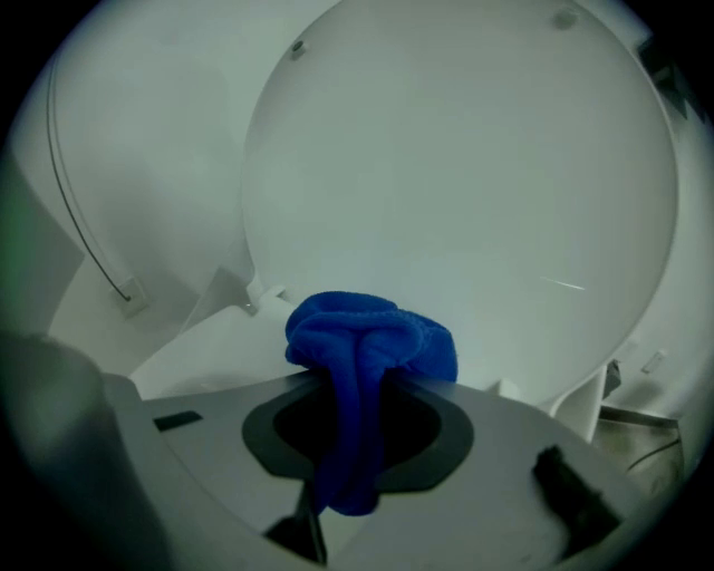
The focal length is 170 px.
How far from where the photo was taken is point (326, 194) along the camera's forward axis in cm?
12.2

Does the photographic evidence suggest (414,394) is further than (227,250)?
No

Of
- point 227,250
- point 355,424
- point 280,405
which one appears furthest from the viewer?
point 227,250

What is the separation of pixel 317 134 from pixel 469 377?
0.729 feet

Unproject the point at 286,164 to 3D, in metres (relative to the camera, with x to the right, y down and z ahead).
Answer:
(-0.068, -0.111, 0.130)

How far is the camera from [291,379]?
0.252 feet

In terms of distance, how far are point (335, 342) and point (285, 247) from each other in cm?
11.5

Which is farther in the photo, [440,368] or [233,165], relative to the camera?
[233,165]

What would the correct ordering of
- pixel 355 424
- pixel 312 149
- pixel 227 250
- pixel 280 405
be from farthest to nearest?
pixel 227 250 → pixel 312 149 → pixel 355 424 → pixel 280 405

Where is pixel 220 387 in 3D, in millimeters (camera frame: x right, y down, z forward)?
(-124, 93, 111)

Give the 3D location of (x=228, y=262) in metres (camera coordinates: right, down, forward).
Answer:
(-0.172, -0.028, 0.188)

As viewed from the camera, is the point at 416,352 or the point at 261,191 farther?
the point at 261,191

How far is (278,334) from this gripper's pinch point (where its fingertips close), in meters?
0.079

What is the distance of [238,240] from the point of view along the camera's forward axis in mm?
187

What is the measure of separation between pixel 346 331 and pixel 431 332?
2.04 inches

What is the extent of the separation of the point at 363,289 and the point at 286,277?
9.4 cm

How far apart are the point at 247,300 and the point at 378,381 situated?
0.612 ft

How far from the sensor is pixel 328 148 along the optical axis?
11.0 centimetres

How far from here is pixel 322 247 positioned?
0.137 m

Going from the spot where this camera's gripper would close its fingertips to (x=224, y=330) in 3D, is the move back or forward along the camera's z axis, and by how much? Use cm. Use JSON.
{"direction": "forward", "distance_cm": 4.2}

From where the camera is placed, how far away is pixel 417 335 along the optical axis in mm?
90

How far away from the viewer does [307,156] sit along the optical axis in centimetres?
11.9

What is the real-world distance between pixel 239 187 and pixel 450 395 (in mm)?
263

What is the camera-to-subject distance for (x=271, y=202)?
15.0cm

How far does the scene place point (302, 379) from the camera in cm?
7.8

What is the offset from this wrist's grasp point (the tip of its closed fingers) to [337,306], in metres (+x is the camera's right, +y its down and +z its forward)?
(-0.008, -0.038, 0.007)

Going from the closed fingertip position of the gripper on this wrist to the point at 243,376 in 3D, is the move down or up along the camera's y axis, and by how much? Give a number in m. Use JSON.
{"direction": "down", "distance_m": 0.026}
